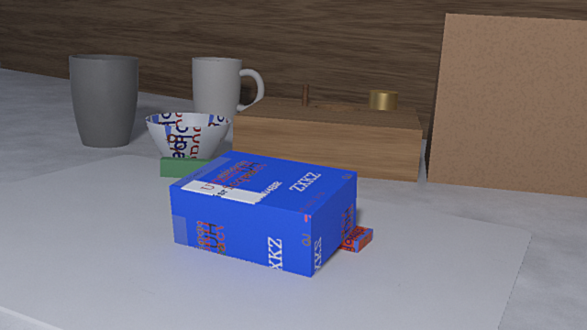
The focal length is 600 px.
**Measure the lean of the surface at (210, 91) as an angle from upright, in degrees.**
~3°

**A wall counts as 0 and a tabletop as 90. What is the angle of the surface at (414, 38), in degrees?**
~0°

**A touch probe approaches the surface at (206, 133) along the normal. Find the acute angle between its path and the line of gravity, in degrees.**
~74°

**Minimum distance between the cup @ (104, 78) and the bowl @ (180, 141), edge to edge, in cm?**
~5.8cm

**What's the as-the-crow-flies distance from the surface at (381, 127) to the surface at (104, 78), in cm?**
~30.5cm

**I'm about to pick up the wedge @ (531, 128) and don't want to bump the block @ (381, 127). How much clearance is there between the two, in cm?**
~1.0cm

